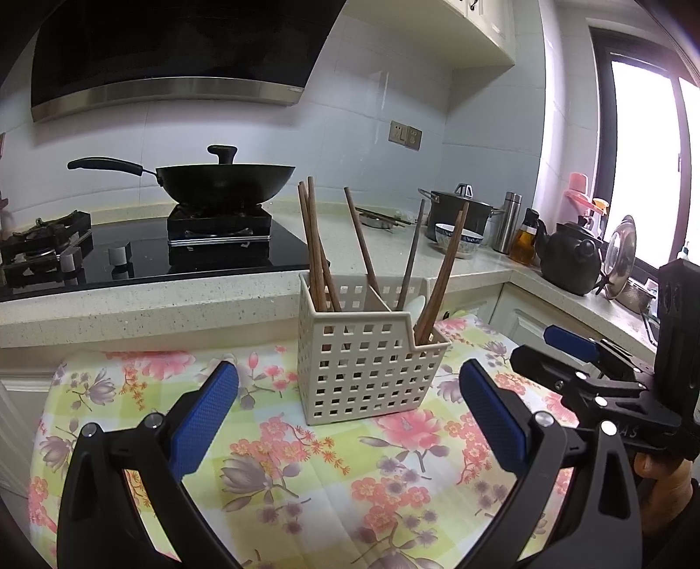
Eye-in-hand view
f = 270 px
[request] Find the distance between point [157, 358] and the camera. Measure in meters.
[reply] 0.294 meters
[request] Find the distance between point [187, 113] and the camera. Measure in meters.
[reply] 0.577 meters
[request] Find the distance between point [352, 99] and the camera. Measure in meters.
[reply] 0.816 meters
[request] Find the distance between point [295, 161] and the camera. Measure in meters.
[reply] 0.834 meters
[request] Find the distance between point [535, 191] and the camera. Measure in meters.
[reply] 0.768 meters
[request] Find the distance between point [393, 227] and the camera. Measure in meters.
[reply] 0.911 meters
